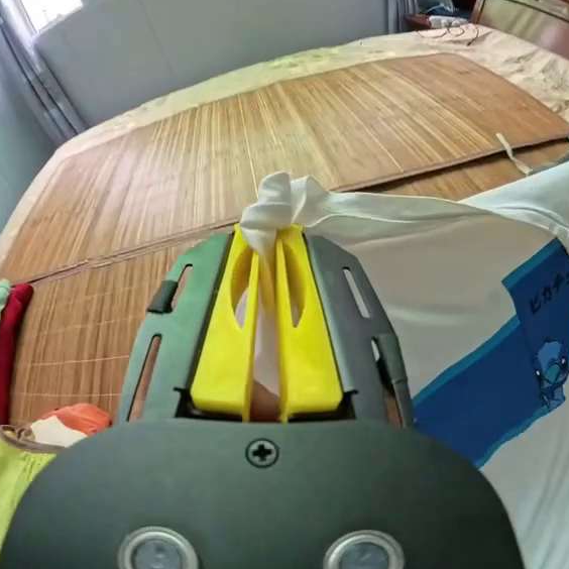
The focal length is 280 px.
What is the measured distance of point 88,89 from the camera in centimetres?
144.3

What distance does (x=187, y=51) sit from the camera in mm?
1448

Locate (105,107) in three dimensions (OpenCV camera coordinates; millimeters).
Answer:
(-1376, -1300, 1602)

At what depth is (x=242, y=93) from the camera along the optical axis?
36.34 inches

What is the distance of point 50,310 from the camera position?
52.1 cm

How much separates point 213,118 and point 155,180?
33.6 cm

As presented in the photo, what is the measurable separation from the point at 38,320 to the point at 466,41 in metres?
1.96

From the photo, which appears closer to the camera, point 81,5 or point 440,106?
point 440,106

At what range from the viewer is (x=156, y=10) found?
3.780 feet

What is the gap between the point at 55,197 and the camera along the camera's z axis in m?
0.80

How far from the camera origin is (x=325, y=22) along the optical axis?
56.96 inches

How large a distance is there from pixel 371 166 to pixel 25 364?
2.878ft

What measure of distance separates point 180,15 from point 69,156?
1259 mm

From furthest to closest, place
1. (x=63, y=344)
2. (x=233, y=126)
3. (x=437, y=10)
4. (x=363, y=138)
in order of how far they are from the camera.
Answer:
1. (x=437, y=10)
2. (x=233, y=126)
3. (x=363, y=138)
4. (x=63, y=344)

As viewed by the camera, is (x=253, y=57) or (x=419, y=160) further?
(x=253, y=57)

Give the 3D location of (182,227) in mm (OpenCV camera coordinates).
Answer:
(-227, -121, 591)

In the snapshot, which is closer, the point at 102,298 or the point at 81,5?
the point at 102,298

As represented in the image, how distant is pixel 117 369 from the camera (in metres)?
0.43

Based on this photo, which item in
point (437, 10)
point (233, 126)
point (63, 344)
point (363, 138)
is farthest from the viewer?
point (437, 10)

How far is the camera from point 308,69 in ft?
3.06

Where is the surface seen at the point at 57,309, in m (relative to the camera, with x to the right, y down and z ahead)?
(-0.508, 0.080, 0.520)

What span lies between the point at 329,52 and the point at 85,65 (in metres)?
1.75

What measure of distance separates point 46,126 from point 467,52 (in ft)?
9.29
